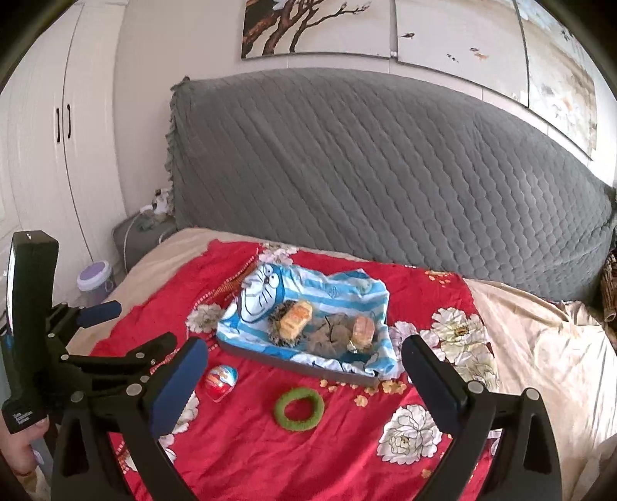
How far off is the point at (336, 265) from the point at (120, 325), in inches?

22.8 inches

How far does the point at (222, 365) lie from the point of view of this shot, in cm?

36.7 centimetres

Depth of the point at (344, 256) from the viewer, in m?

0.733 metres

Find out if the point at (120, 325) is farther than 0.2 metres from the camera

yes

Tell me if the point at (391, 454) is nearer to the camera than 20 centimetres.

no

